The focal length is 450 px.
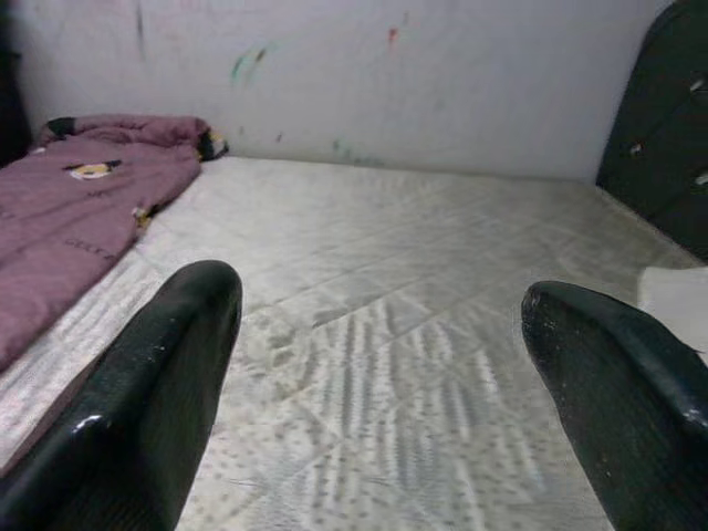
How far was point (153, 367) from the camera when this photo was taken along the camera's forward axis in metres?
0.063

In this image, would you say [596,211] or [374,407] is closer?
[374,407]

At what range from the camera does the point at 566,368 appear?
85 millimetres

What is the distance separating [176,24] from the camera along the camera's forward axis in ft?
4.059

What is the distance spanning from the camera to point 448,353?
667mm

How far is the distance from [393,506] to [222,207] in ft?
2.592

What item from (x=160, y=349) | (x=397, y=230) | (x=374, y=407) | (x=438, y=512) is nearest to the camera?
(x=160, y=349)

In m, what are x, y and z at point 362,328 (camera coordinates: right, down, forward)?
(0.010, 0.099, 0.705)

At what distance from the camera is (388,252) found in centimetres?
92.2

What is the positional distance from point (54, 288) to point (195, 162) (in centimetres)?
62.2

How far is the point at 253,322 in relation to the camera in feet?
2.292

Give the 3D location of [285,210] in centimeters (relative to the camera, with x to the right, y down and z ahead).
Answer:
(-16.5, -12.8, 106.6)

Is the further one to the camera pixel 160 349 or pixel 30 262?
pixel 30 262

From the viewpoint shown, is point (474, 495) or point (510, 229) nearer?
point (474, 495)

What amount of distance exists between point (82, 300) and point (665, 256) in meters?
1.164

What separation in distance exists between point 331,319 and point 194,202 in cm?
54.4

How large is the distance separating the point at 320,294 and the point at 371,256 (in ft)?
0.564

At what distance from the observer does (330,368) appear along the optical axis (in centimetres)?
62.3

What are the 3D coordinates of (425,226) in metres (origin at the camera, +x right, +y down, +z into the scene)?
(0.162, -0.090, 1.047)

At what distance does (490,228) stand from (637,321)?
3.372ft

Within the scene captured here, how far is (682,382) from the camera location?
0.198 feet

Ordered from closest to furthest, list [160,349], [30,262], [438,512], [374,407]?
[160,349]
[438,512]
[374,407]
[30,262]

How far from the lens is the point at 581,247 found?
39.52 inches
